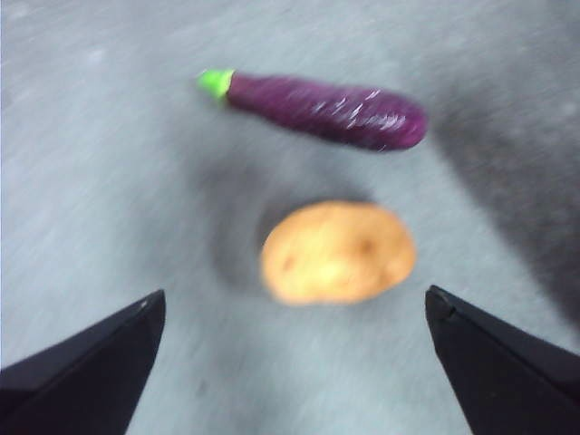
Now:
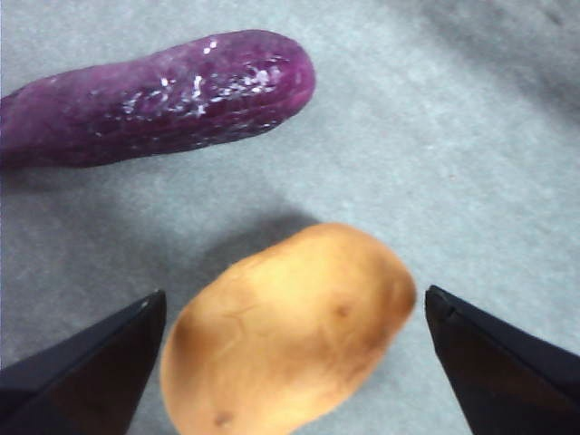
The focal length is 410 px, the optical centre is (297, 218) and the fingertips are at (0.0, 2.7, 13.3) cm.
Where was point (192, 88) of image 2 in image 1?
[353, 110]
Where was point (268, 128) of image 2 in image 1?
[383, 150]
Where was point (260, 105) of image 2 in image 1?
[384, 134]
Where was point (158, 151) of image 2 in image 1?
[317, 137]
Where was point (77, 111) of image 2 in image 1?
[291, 100]
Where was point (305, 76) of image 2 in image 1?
[418, 130]
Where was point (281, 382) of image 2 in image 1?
[325, 258]
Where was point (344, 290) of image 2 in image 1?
[374, 236]
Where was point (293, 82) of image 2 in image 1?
[409, 129]
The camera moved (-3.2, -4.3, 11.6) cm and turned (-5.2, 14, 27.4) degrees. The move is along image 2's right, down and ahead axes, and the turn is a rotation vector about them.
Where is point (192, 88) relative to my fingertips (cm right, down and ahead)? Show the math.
Match in image 1: (353, 110)
Lens distortion: small
Without the rotation = (353, 110) rotated by (5.2, -14, -27.4) degrees = (189, 79)
Parallax in y = 79 - 88 = -9 px, too small to triangulate
Estimated depth: about 16.1 cm
Right of the camera = (x - centre x) * depth / focal length = (192 - 297) * 16.1 / 410 = -4.1 cm
Down from the camera = (y - centre y) * depth / focal length = (88 - 218) * 16.1 / 410 = -5.1 cm
Offset = (right, down, depth) - fingertips = (-4.1, -5.1, 16.1) - (0.0, 2.7, 13.3) = (-4.1, -7.8, 2.8) cm
Between the fingers? no
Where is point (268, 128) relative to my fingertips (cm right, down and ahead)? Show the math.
Match in image 1: (383, 150)
Lens distortion: small
Without the rotation = (383, 150) rotated by (5.2, -14, -27.4) degrees = (236, 104)
Parallax in x = 236 - 268 = -32 px
Pixels from centre = 236 - 297 = -61 px
Depth = (focal length * move right - pixels from centre * move ahead) / parallax = (410 * (-3.2) - (-61) * 11.6) / (-32) = (-1312 - (-707.6)) / (-32) = -604.4 / (-32) = 18.9 cm
Right of the camera = (x - centre x) * depth / focal length = (268 - 297) * 18.9 / 410 = -1.3 cm
Down from the camera = (y - centre y) * depth / focal length = (128 - 218) * 18.9 / 410 = -4.1 cm
Offset = (right, down, depth) - fingertips = (-1.3, -4.1, 18.9) - (0.0, 2.7, 13.3) = (-1.3, -6.8, 5.6) cm
Between the fingers? no
